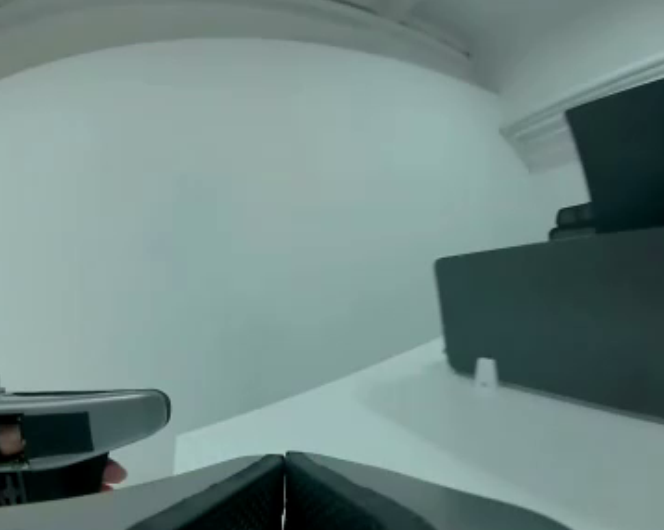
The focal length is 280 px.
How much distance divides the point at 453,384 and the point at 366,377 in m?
0.216

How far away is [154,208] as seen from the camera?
43.48 inches

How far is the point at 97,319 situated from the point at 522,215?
3.380m

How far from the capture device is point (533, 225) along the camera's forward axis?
8.802 ft

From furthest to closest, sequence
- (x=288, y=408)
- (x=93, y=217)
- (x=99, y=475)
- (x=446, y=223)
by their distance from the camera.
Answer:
(x=446, y=223), (x=93, y=217), (x=288, y=408), (x=99, y=475)

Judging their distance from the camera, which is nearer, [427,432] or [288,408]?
[427,432]

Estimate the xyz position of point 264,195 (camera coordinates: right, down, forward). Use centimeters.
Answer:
(-32.8, -35.2, 136.5)

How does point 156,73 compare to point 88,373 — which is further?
point 156,73

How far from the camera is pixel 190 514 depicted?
46 mm

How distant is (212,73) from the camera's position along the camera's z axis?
4.411 ft

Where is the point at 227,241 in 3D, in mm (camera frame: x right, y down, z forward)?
(-479, -117, 1239)

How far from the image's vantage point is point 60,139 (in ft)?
3.042

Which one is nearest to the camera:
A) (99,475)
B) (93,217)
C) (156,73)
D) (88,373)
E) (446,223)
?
(99,475)

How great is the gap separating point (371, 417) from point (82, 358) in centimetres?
118.8

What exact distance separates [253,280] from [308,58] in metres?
1.505

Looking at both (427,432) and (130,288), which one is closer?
(427,432)

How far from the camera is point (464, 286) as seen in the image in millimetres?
522

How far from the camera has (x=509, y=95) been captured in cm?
273.4

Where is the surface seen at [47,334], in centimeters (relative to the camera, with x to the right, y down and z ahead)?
(-118.9, 24.5, 78.9)

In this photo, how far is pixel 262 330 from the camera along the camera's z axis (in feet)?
4.089

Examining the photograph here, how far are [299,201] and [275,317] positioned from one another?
0.615 m

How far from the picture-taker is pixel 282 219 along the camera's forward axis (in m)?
1.388

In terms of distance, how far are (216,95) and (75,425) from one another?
5.472ft
